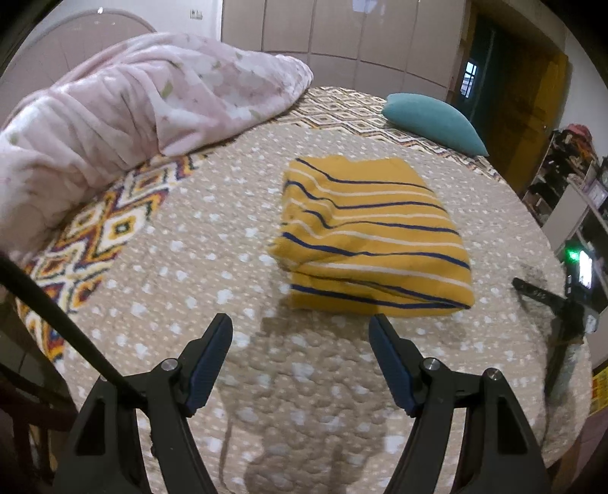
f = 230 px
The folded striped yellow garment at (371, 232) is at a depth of 0.22 meters.
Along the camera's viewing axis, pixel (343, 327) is 0.21 meters out.
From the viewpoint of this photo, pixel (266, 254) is 0.26 meters away.
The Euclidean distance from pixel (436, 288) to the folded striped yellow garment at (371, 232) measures 0.08 meters.
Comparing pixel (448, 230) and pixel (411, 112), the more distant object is pixel (411, 112).
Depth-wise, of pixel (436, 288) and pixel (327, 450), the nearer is pixel (327, 450).
